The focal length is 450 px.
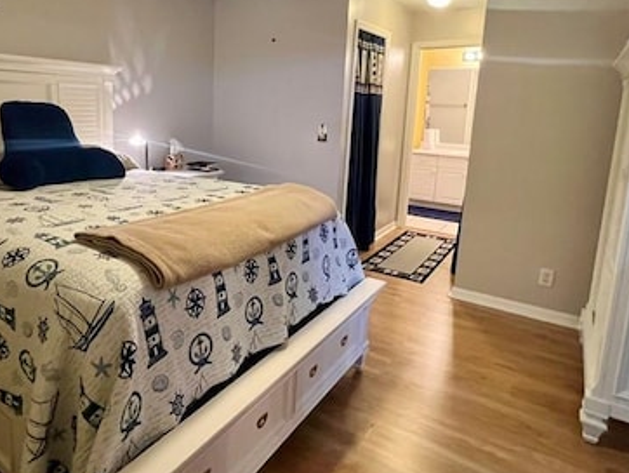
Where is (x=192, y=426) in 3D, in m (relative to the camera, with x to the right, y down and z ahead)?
(-0.37, 0.54, 1.33)

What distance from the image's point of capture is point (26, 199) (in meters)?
1.87

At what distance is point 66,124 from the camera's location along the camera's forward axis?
8.01 ft

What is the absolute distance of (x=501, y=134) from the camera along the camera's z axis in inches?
123

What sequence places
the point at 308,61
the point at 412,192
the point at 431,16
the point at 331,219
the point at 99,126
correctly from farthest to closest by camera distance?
the point at 412,192 > the point at 431,16 > the point at 308,61 > the point at 99,126 > the point at 331,219

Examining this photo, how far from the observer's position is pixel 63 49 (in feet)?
8.90

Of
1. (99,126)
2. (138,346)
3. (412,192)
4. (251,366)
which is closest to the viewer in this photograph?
(138,346)

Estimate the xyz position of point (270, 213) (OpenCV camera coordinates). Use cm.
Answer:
(-20, -10, 182)

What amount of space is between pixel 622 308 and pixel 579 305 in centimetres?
115

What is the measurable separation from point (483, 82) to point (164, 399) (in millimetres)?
2791

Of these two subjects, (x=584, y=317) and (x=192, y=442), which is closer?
(x=192, y=442)

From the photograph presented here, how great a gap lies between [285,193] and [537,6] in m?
2.05

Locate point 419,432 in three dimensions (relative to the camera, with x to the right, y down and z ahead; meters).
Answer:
(0.41, 0.81, 2.14)

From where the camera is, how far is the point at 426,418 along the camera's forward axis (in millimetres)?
2232

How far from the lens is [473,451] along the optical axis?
208 cm

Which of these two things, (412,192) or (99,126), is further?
(412,192)

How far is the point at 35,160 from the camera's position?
6.84 ft

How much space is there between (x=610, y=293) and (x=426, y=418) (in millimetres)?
938

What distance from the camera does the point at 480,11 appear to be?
14.2 feet

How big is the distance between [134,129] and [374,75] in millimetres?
2127

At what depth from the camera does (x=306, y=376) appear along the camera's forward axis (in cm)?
192

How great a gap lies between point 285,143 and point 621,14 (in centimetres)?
232

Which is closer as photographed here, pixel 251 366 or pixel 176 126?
pixel 251 366
